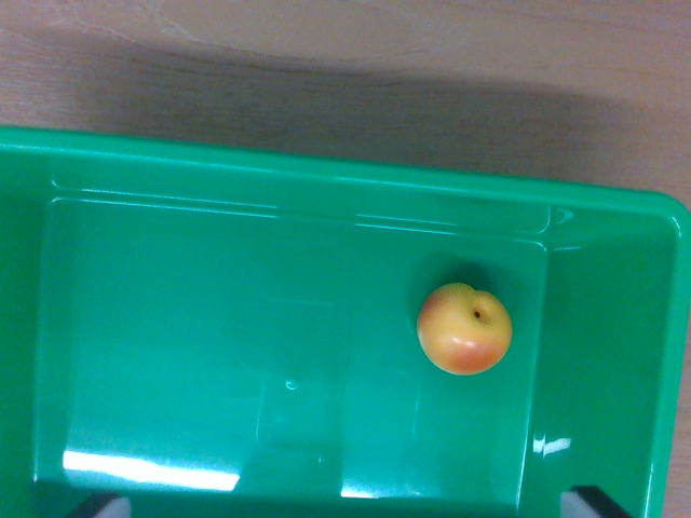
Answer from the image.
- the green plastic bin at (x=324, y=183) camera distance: 34 centimetres.
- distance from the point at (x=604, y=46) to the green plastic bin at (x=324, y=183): 25 centimetres.
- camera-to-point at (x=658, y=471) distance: 36 centimetres.
